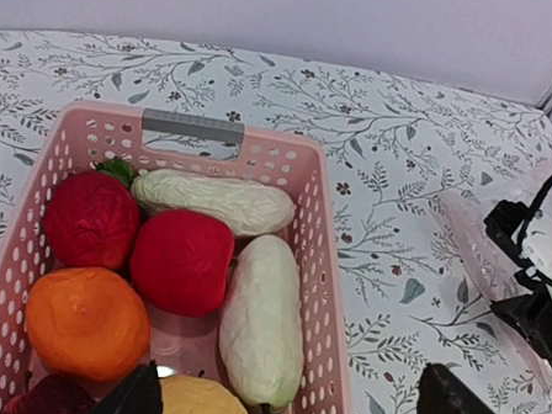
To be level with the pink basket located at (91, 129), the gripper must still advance 22.9 cm.
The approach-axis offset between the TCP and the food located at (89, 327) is 9.5 cm.
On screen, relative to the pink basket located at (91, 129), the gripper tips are lower.
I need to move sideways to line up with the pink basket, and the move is 15.7 cm left.
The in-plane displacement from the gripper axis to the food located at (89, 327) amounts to 11.8 cm left and 8.8 cm down.
